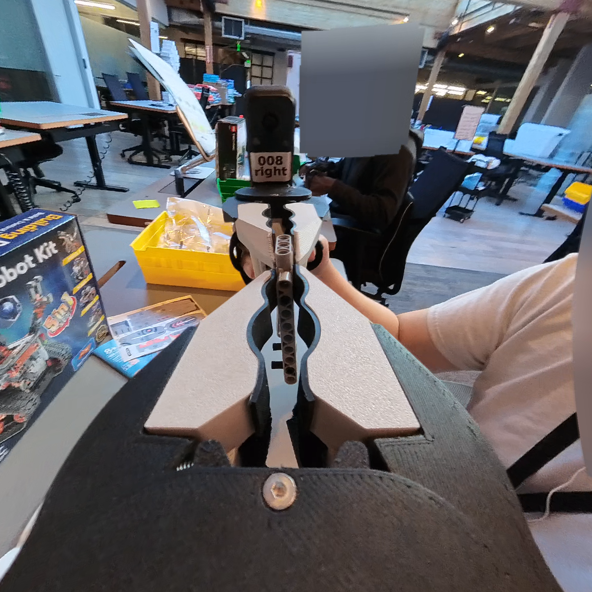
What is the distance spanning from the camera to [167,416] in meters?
0.066

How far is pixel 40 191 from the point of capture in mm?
2667

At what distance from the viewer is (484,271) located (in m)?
2.621

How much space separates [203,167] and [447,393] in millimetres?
1677

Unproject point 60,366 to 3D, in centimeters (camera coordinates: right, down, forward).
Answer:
(-33.6, 10.0, 38.8)

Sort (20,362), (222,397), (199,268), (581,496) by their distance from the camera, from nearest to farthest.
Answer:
1. (222,397)
2. (581,496)
3. (20,362)
4. (199,268)

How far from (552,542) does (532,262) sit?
3.541 meters

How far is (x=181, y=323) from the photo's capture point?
546 millimetres

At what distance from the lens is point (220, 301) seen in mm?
624

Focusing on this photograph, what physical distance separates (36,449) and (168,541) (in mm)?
448

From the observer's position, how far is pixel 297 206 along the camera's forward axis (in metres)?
0.231

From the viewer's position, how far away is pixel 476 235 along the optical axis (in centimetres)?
342.7

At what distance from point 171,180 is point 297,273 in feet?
4.455

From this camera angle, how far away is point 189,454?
0.060 meters

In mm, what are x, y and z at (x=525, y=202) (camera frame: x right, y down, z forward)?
(4078, -1670, 5094)

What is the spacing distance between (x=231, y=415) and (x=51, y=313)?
1.374 feet

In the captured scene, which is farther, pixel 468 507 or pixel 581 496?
pixel 581 496

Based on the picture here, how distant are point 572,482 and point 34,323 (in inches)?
23.56

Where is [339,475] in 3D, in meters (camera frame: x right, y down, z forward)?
(0.008, 0.034, 0.052)

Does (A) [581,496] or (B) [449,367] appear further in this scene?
(B) [449,367]

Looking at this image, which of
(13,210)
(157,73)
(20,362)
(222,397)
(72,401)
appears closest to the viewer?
(222,397)

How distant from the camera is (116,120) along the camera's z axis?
2642mm

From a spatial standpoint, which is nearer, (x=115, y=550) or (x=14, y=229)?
(x=115, y=550)
